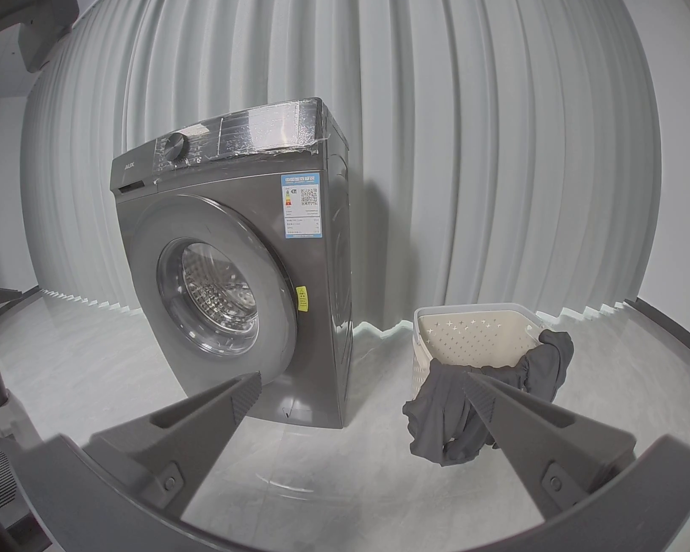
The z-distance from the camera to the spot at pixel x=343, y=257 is 0.59 meters.
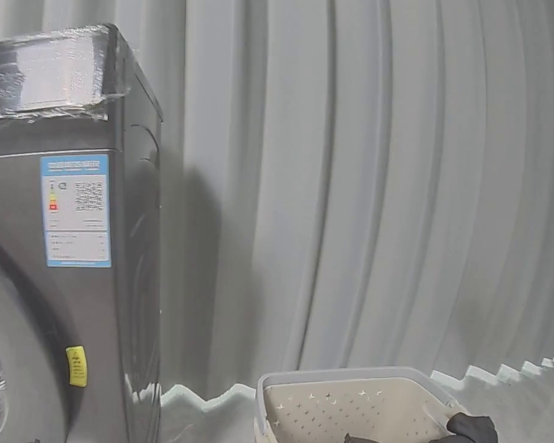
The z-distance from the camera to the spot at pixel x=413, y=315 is 1.10 meters.
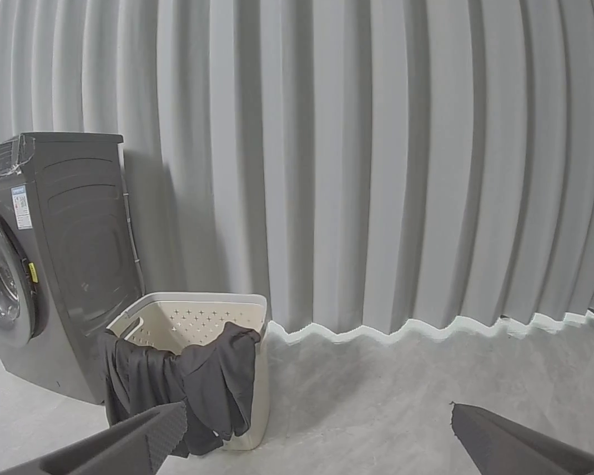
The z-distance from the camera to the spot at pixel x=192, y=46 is 0.96 meters.
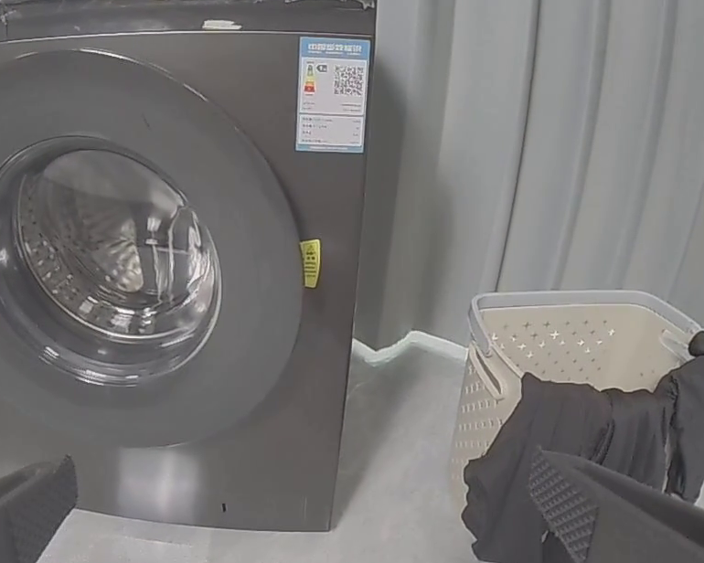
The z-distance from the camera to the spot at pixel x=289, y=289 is 0.47 meters.
